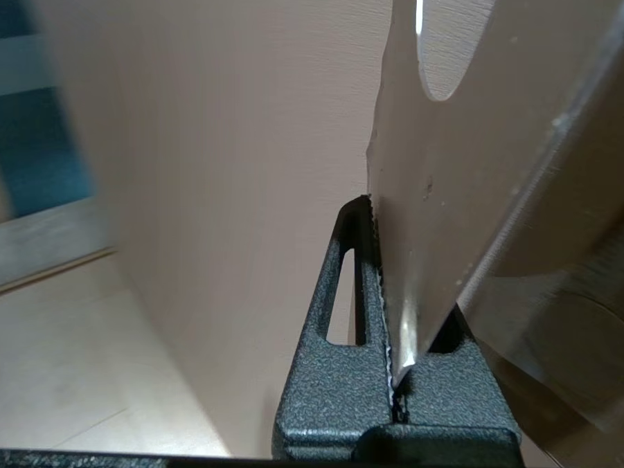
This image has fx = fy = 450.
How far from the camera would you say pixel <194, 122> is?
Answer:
34.6 centimetres or so.
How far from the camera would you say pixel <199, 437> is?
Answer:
92.3 centimetres or so.
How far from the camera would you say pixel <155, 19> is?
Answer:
33.0 centimetres or so.
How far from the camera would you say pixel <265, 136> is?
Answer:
26.1 centimetres or so.
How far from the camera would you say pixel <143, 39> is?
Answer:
36.8 centimetres or so.
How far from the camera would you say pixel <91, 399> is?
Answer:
96.7 centimetres or so.
